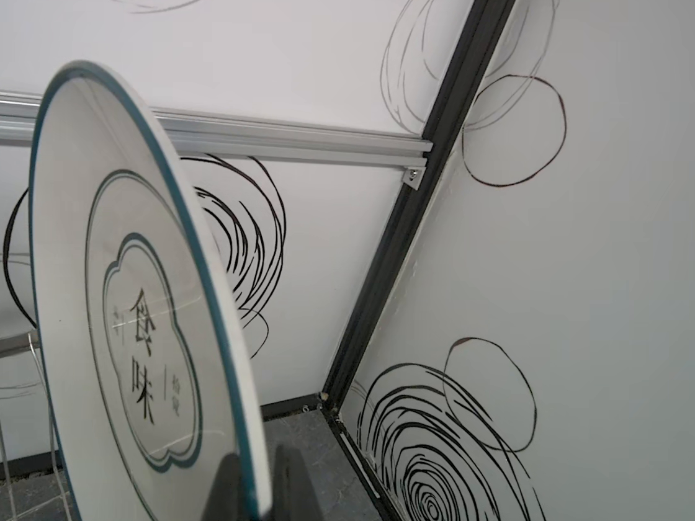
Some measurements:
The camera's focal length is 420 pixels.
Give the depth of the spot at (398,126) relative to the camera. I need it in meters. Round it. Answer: 0.53 m
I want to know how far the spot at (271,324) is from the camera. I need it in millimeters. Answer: 599 mm
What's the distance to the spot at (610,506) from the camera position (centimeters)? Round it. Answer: 45 cm
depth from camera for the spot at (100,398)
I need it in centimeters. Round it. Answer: 17 cm
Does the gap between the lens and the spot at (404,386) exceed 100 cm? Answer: No
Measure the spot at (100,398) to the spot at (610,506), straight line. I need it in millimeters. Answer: 463 mm
